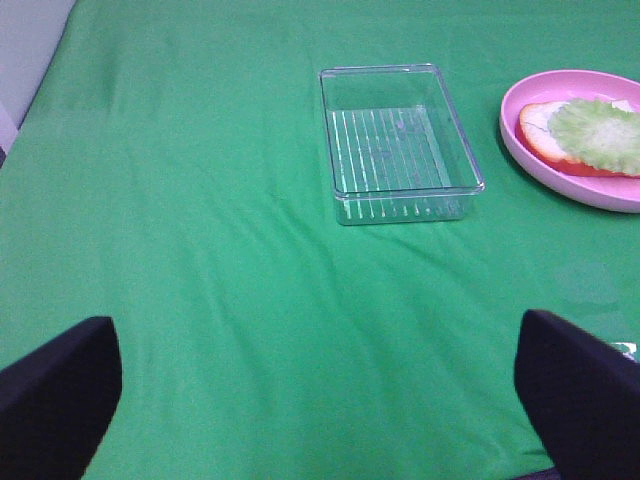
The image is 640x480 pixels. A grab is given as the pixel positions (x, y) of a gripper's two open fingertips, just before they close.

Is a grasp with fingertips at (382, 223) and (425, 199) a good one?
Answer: No

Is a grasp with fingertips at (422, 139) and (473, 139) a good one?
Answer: Yes

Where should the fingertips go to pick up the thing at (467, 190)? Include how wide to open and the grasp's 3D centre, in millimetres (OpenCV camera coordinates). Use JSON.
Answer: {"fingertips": [[422, 141], [473, 135]], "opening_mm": 55, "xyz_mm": [136, -84, 518]}

